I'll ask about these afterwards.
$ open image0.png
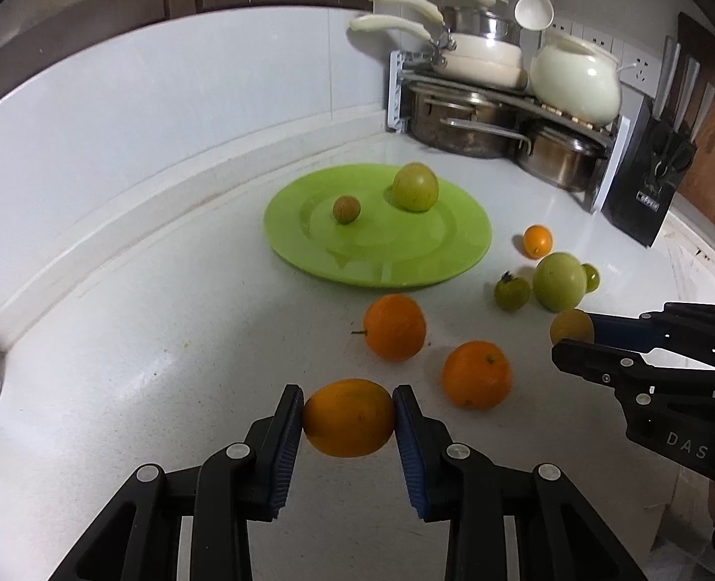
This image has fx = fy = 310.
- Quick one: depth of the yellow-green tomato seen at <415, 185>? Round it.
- Somewhere near 0.30 m.
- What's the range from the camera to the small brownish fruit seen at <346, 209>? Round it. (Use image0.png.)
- 0.29 m or so.
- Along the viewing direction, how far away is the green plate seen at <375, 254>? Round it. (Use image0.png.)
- The depth is 0.27 m.
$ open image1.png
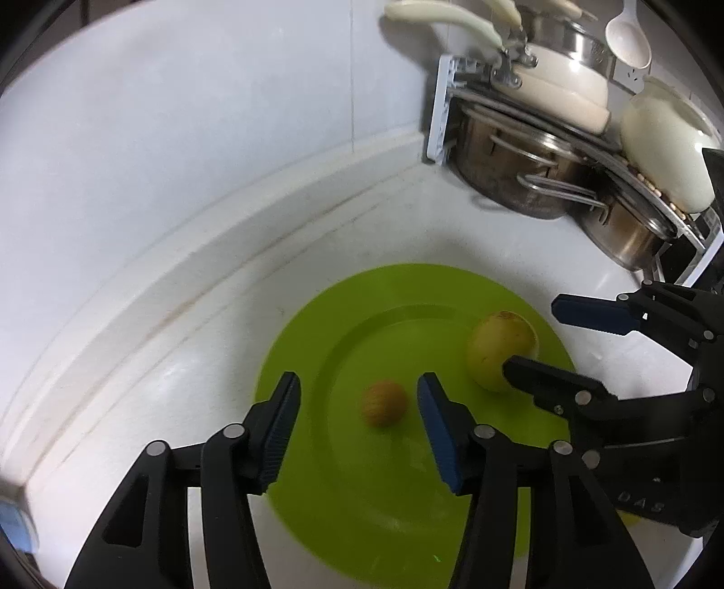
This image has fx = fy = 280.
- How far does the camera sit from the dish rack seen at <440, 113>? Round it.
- 0.28 m or so.
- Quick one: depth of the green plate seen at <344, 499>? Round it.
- Maybe 0.13 m.
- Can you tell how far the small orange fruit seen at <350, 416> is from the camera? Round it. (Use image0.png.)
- Looks like 0.10 m.
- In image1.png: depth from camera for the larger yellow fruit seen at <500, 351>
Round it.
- 0.14 m.
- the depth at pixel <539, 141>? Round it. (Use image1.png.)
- Looks like 0.21 m.
